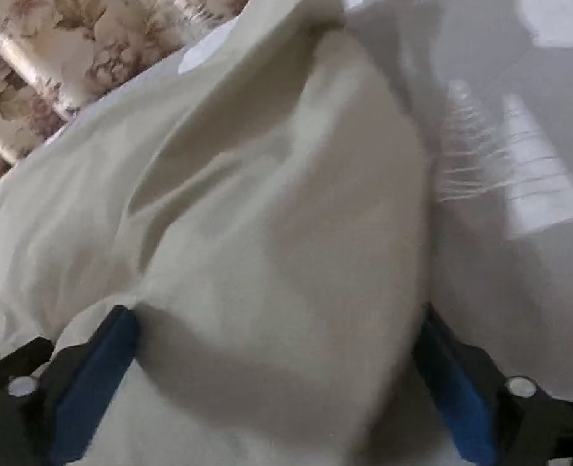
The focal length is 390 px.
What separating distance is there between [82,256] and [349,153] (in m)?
0.147

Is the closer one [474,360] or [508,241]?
[474,360]

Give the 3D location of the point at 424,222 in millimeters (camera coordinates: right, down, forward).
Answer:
(49, -3, 132)

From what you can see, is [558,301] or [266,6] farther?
[266,6]

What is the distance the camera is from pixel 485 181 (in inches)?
5.57

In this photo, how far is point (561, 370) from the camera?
9.2 centimetres

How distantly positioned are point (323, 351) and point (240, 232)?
0.149 ft

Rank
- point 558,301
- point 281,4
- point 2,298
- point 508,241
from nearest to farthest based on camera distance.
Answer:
point 558,301
point 508,241
point 281,4
point 2,298

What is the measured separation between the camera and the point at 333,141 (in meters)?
0.140

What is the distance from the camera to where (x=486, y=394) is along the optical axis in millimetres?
74

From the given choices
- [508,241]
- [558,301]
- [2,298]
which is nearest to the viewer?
[558,301]

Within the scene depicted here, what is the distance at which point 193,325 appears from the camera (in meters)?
0.116

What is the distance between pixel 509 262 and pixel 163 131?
0.557ft

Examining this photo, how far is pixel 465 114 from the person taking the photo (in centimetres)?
16.4

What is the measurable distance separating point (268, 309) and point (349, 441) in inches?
1.76

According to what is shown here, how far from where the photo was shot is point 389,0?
10.15 inches

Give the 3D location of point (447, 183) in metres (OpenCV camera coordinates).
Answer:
(0.067, -0.019, 0.150)

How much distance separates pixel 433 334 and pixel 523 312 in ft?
0.123

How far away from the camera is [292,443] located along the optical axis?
10.0 cm

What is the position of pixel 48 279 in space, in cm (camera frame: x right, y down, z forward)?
(-14.0, 3.0, 19.8)

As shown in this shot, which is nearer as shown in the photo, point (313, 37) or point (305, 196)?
point (305, 196)

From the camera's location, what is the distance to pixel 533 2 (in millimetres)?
179

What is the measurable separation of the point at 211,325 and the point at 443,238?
0.089 meters
